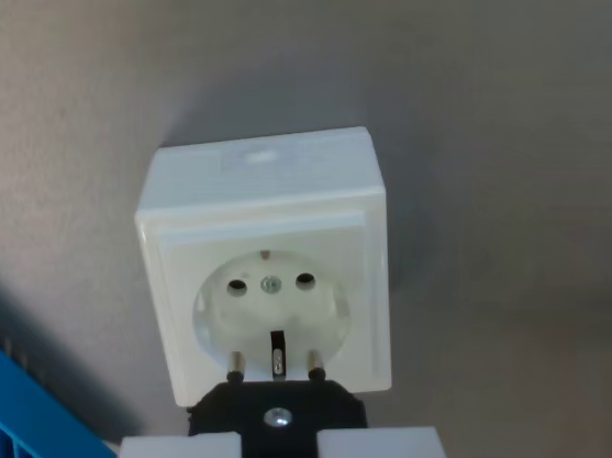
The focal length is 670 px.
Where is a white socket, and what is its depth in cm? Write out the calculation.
Location: (262, 213)
Edges: (148, 277), (386, 257)
Size in pixels = √((386 − 148)² + (277 − 257)²) = 239 px
True size ≈ 5.8 cm
Distance = focal length × true size / size in pixels = 670 × 5.8 / 239 = 16.3 cm
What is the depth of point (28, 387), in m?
0.225
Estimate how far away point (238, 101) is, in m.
0.192
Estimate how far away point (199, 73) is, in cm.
18.8
